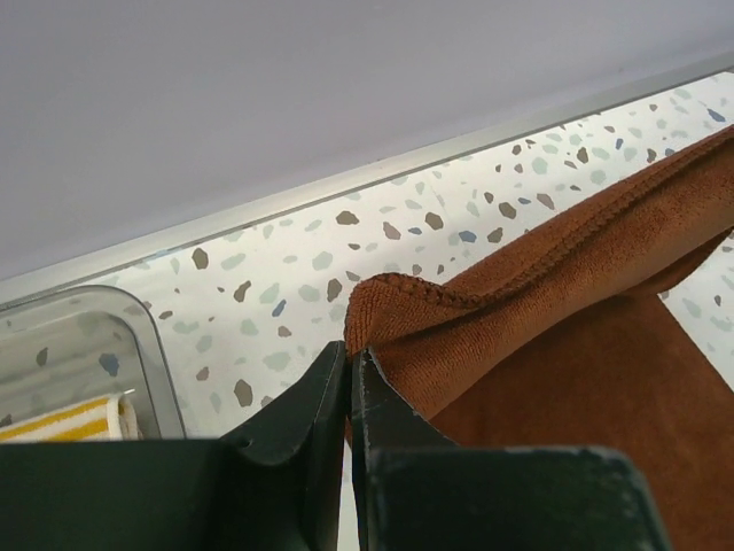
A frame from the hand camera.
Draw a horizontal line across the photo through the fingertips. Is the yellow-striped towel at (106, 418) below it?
Yes.
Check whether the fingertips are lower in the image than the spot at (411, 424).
No.
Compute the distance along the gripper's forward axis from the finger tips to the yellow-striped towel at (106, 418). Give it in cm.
3.5 centimeters.
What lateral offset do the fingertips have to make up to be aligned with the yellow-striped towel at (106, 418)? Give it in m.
0.153 meters left.
